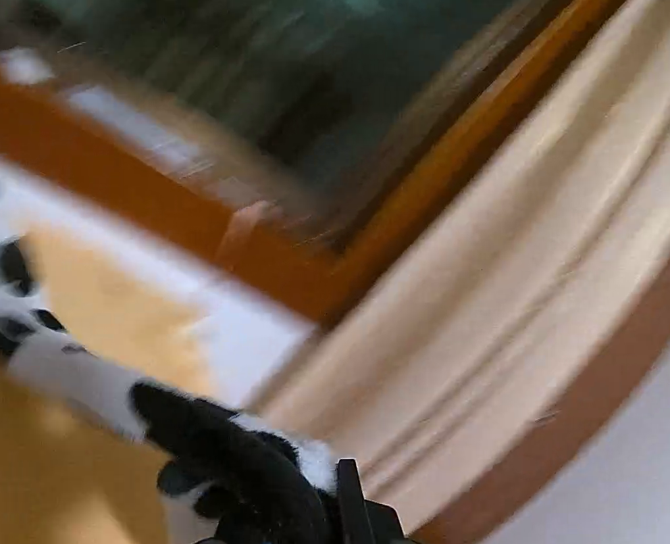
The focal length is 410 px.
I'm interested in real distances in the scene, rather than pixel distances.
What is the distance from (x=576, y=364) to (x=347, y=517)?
2.405ft

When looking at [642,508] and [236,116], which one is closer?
[236,116]

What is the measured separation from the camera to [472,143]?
2.092 ft

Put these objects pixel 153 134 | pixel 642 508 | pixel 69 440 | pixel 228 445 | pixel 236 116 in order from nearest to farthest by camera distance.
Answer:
pixel 228 445
pixel 69 440
pixel 153 134
pixel 236 116
pixel 642 508

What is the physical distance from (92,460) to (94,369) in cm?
14.2

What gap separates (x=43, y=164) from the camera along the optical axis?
46.1 centimetres

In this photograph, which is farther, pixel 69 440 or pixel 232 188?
pixel 232 188

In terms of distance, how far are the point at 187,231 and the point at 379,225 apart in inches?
11.89

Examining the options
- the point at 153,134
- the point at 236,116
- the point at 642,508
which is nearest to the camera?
the point at 153,134

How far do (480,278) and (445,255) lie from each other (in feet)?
0.227

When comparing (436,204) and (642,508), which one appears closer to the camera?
(436,204)

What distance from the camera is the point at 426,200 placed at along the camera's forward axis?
0.664 meters

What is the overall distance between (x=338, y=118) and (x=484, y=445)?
2.128ft

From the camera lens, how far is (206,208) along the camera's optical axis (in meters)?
0.572

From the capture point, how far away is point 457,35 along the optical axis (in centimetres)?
66.3

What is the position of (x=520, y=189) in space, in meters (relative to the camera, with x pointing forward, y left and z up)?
(0.598, -0.294, 0.145)

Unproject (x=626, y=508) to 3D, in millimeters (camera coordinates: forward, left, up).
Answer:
(1005, -1100, -766)

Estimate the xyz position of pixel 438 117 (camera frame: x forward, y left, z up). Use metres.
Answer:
(0.694, -0.189, 0.290)

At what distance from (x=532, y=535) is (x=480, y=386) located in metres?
1.051

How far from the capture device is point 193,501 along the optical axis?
3.74 inches

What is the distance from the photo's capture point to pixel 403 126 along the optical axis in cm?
70.8

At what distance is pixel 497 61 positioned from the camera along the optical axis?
63.9 centimetres

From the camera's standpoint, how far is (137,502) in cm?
19.3
